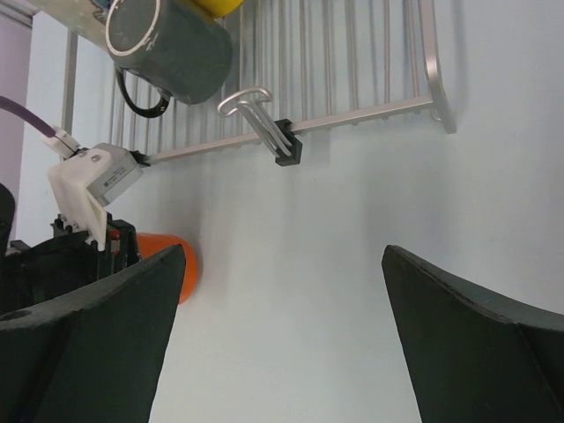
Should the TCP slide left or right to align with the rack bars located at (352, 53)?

right

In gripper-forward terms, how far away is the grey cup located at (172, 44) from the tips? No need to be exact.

217 mm

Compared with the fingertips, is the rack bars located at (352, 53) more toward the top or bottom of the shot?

top

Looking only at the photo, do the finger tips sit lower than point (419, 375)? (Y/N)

N

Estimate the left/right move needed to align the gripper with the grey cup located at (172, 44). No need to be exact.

left by 96 mm

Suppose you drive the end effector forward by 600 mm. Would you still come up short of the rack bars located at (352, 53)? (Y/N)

N

